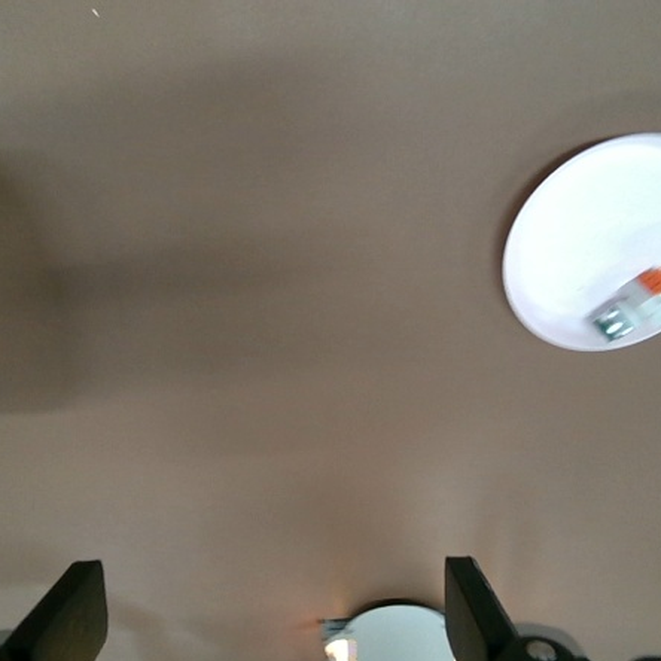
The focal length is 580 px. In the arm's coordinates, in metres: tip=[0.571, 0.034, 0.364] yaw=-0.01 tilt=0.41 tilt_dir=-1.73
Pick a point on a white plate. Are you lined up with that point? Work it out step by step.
White plate: at (642, 201)
Spot straight below the gripper: (321, 215)
Gap right in the image ≈ 0.260 m
Gap up in the image ≈ 0.013 m
Image right, in the arm's axes = (cos(yaw), sin(yaw)) = (cos(-0.01), sin(-0.01)) = (1.000, -0.010)
Image up, in the arm's axes = (-sin(yaw), cos(yaw)) = (0.010, 1.000)
Move = gap right · image right + gap up · image up = 0.260 · (1.000, -0.010) + 0.013 · (0.010, 1.000) = (0.260, 0.010) m
Target = tip + move = (0.571, 0.034) + (0.260, 0.010) = (0.831, 0.044) m
Length of the move = √(0.260² + 0.010²) = 0.260 m
Lined up (within 0.02 m)? 0.260 ≥ 0.02, so no
